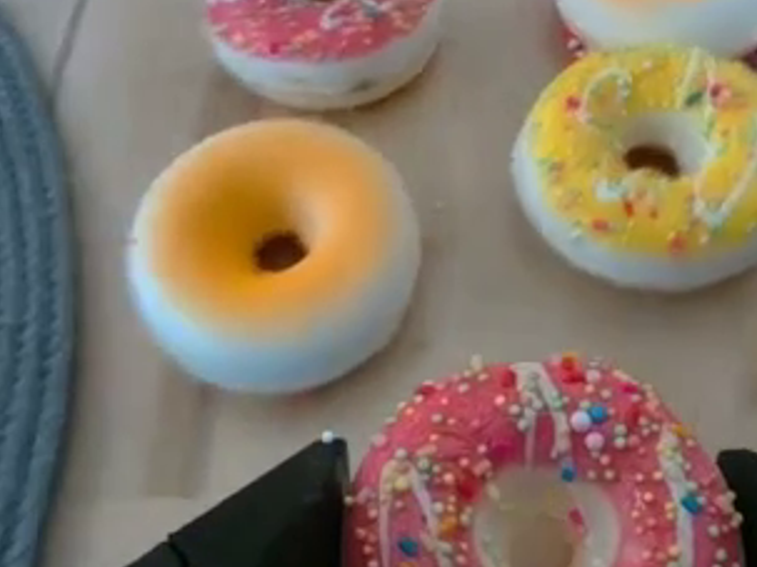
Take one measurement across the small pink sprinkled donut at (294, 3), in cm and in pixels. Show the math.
Physical span: about 4.5 cm
Endpoints: (206, 3), (440, 3)
Span in the image = 440 - 206 = 234 px
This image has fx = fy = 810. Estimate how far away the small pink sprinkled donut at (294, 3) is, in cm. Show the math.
Depth = focal length * physical span / span in the image = 810 * 4.5 / 234 = 15.6 cm
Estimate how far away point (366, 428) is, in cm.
13.3
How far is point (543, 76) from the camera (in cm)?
16.6
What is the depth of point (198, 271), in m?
0.127
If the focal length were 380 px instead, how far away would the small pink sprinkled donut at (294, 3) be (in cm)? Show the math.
Depth = focal length * physical span / span in the image = 380 * 4.5 / 234 = 7.3 cm
